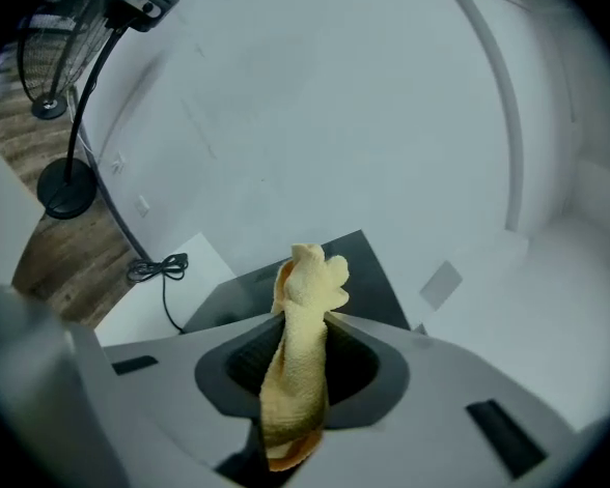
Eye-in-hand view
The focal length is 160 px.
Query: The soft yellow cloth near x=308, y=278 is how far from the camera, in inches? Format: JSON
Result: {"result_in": 4.1}
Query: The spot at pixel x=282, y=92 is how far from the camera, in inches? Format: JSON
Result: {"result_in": 14.4}
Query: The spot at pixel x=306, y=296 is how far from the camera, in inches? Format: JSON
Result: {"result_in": 3.9}
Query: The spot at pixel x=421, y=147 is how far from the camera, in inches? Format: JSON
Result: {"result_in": 16.4}
